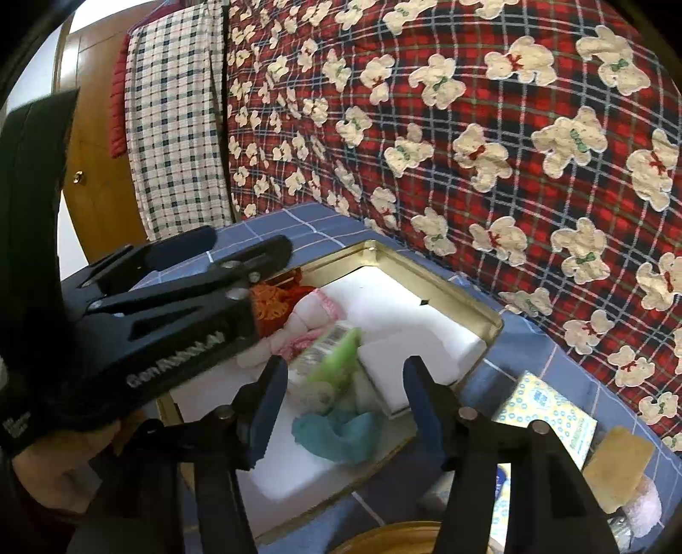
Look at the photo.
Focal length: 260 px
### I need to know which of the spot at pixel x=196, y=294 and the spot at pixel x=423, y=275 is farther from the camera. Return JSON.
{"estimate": "spot at pixel x=423, y=275"}

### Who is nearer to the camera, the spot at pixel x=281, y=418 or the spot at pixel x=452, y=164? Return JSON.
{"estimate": "spot at pixel x=281, y=418"}

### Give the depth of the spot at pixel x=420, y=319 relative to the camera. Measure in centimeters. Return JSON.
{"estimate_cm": 28.1}

